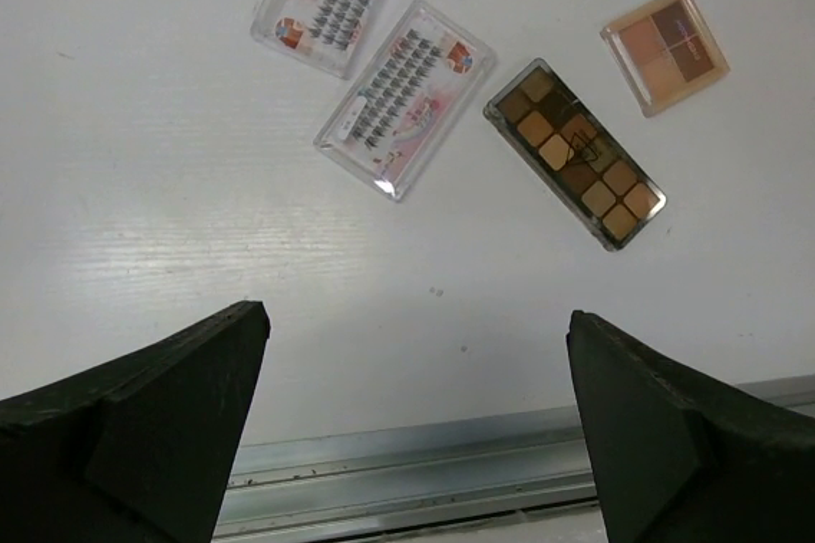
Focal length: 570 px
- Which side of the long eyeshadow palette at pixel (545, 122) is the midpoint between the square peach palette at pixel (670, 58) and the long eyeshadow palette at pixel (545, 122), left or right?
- right
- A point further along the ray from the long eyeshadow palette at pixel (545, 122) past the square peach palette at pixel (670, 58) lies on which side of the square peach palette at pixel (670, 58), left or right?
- right
